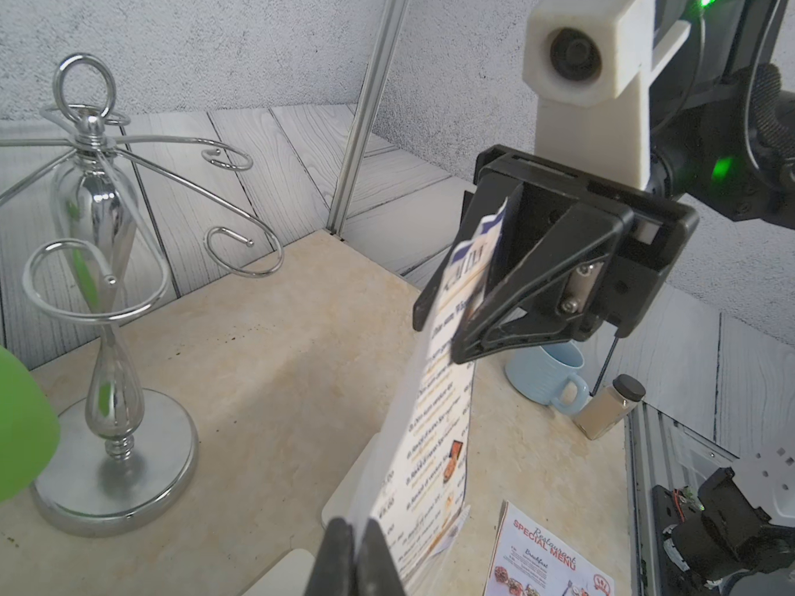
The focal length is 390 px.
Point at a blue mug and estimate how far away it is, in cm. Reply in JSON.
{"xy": [548, 372], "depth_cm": 62.5}
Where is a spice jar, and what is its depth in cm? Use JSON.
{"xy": [610, 406], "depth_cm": 59.8}
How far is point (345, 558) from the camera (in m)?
0.077
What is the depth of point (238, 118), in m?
0.550
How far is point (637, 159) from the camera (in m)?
0.163
